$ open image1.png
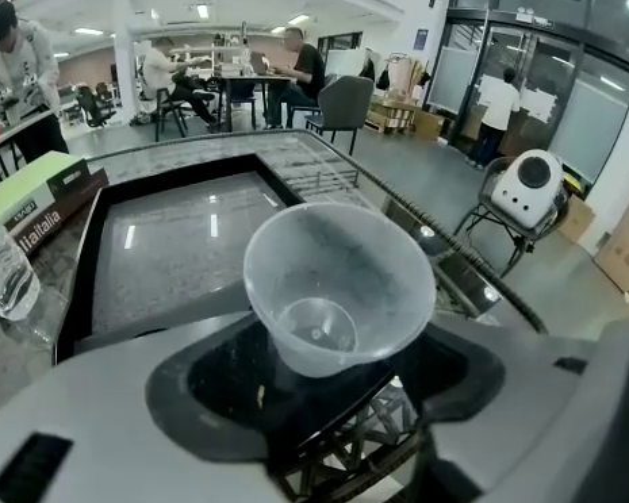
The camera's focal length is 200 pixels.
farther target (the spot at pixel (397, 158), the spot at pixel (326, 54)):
the spot at pixel (326, 54)
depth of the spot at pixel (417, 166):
7.0 ft
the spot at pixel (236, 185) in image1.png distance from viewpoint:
0.8 ft
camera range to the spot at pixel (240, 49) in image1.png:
7.5 ft
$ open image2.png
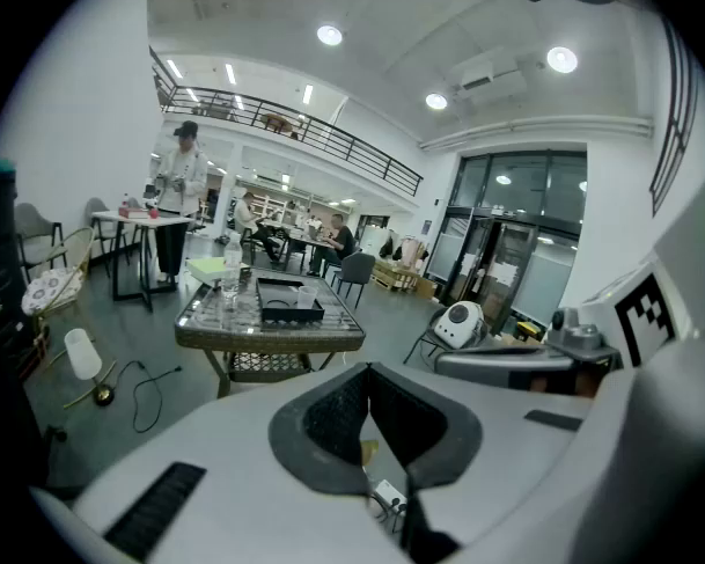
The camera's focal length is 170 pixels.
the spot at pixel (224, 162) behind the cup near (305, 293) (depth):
8.5 ft
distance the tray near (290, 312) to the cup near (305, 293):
0.3 ft
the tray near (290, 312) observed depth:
1.9 ft
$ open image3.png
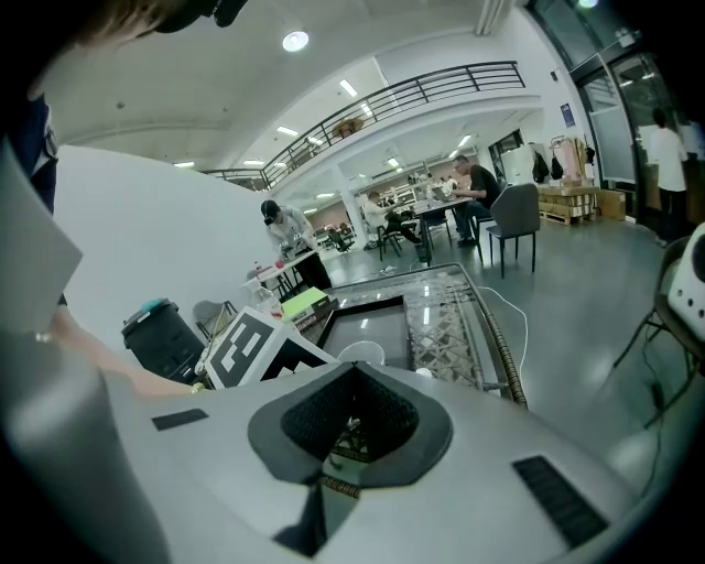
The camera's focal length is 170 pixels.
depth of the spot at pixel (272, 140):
11.7 ft
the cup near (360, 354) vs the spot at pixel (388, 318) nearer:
the cup near (360, 354)
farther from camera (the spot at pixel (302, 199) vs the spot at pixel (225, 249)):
the spot at pixel (302, 199)
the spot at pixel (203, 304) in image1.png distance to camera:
0.4 ft
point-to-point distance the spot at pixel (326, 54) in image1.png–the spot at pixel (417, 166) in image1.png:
15.1 ft
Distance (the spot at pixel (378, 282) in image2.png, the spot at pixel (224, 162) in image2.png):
15.9 ft
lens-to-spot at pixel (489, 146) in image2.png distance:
9.6 ft
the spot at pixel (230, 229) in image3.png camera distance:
7.5 ft
